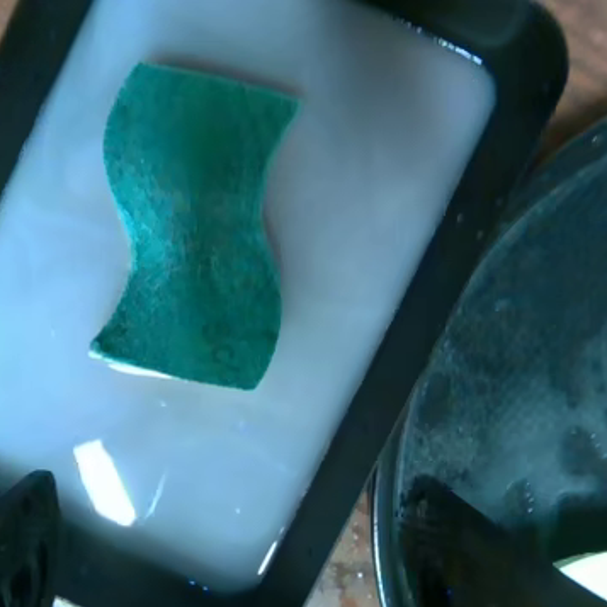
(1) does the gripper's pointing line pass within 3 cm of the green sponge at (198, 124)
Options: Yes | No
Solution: No
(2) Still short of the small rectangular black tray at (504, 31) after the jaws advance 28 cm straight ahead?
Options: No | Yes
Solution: No
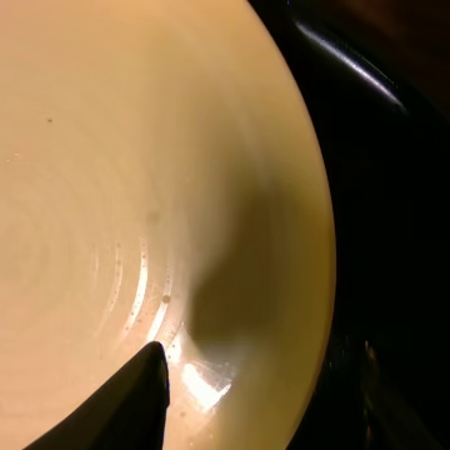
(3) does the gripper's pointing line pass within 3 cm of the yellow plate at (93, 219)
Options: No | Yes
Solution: No
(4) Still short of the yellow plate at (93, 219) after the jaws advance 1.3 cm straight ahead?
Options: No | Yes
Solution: Yes
